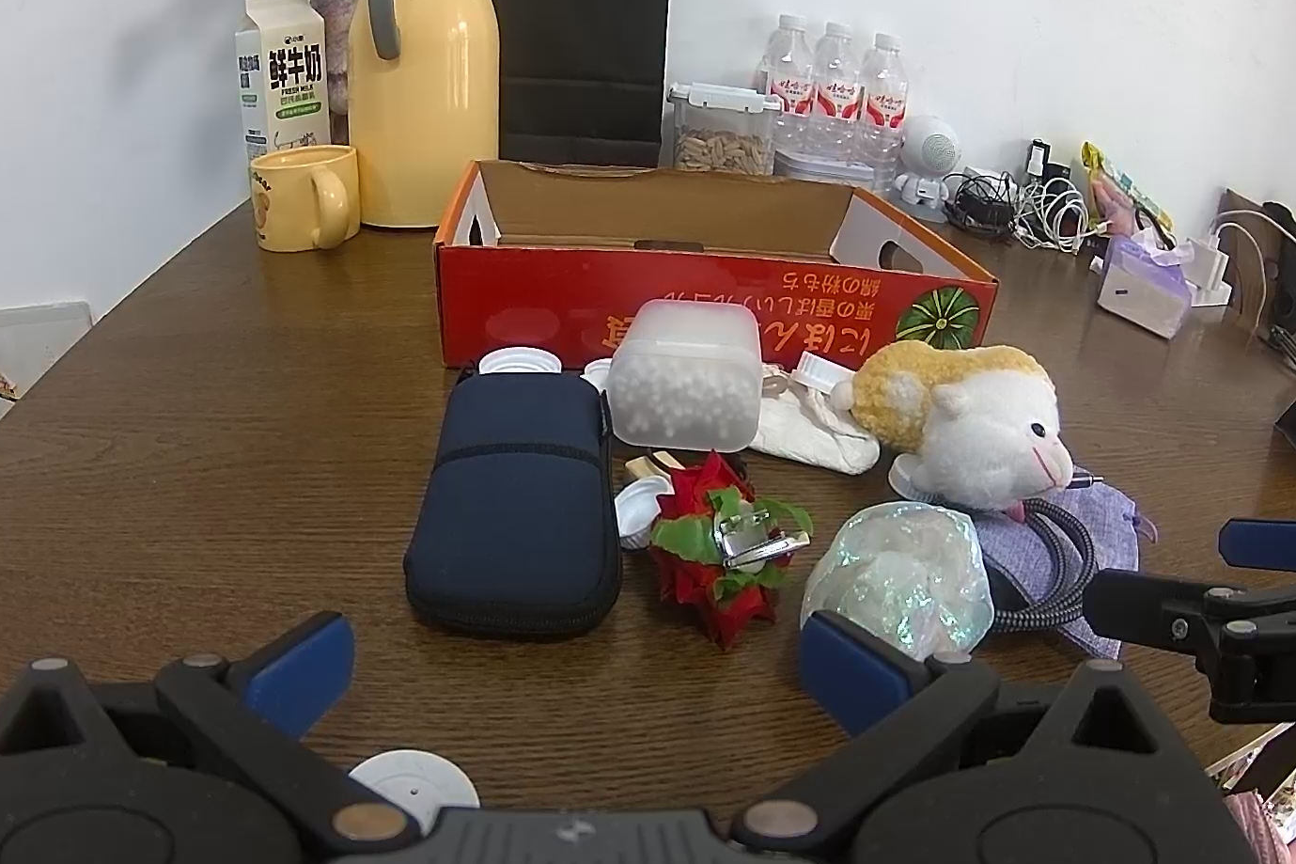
- Ranked by vertical place in the image, with rank 1 nearest the top edge, which of the yellow mug or the white round cap @ column 418, row 780 has the lower-numbered rank?
- the yellow mug
- If you stood where the camera is, facing the same way, which way, right or left, would you turn your head to look straight at the yellow mug?
- left
- Reading this photo left to right like a line of text, which comes first, the yellow mug or the navy pouch?
- the yellow mug
- If they were exactly equal in size, which would fill less of the frame: the yellow mug or the navy pouch?
- the yellow mug
- If a grayscale depth render shows close things white and distant things black, which would be blacker, the white round cap @ column 418, row 780 or the yellow mug?
- the yellow mug
